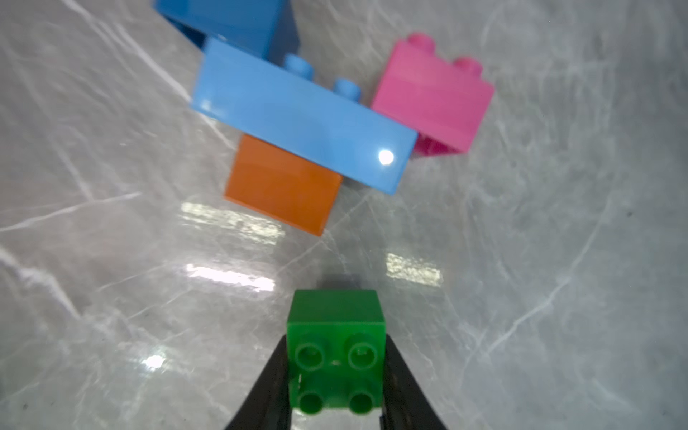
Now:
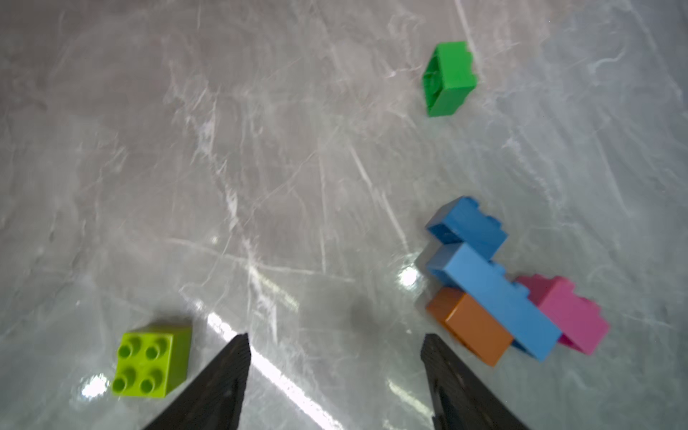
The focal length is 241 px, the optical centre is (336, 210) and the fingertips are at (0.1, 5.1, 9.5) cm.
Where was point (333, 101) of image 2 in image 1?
out of view
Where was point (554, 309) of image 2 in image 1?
[400, 96]
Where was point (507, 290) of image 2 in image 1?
[317, 98]
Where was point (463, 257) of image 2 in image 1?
[213, 63]
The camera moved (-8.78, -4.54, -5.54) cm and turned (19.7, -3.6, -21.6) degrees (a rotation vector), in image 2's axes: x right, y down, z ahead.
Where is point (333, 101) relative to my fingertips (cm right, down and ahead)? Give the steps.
Same point in image 1: out of view, so can't triangulate
Depth ~ 18.8 cm
Right of the camera ~ -0.3 cm
Down from the camera ~ -7.9 cm
From the fingertips = (right, down, depth) - fingertips = (-0.3, -7.9, 18.8) - (0.1, 5.1, 9.5) = (-0.4, -13.0, 9.3) cm
Would the fingertips close on that exact spot? no
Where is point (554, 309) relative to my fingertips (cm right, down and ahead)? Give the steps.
Same point in image 1: (400, 96)
Lens distortion: small
With the camera's turn undone = (400, 96) rotated by (-19.7, 3.6, 21.6) degrees = (431, 215)
Disparity in x = 431 - 554 = -123 px
Pixels from centre = 431 - 336 = 95 px
Depth = (focal length * move right - pixels from centre * move ahead) / disparity = (241 * (-8.78) - 95 * (-5.54)) / (-123) = (-2115.98 - (-526.3)) / (-123) = -1589.68 / (-123) = 12.9 cm
Right of the camera ~ 11.7 cm
Down from the camera ~ 5.0 cm
From the fingertips = (right, down, depth) - fingertips = (11.7, 5.0, 12.9) - (0.1, 5.1, 9.5) = (11.6, -0.1, 3.4) cm
Would the fingertips close on that exact spot? no
